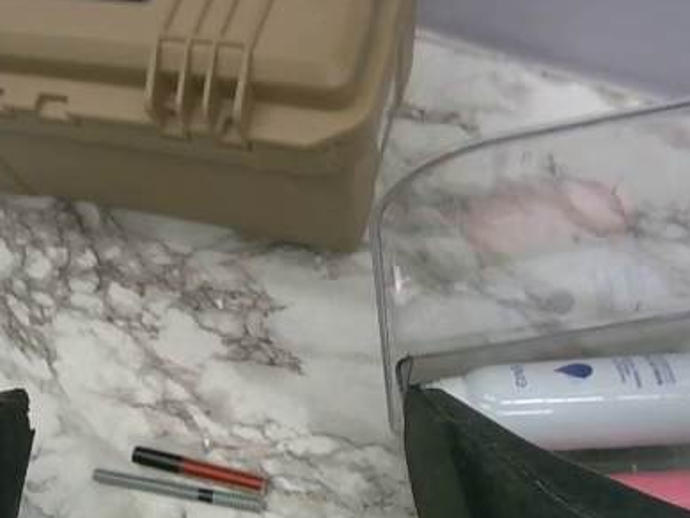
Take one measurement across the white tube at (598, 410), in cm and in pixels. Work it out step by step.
Real span ≈ 4.2 cm
Endpoints: (596, 359), (601, 448)
Apparent span = √((601 − 596)² + (448 − 359)²) = 89 px
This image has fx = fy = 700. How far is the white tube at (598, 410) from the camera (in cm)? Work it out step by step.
Depth = focal length × real span ÷ apparent span = 700 × 4.2 ÷ 89 = 33.0 cm
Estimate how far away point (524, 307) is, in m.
0.509
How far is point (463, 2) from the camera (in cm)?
58.8
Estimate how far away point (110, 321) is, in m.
0.578
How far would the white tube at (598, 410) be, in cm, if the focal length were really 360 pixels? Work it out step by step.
Depth = focal length × real span ÷ apparent span = 360 × 4.2 ÷ 89 = 17.0 cm
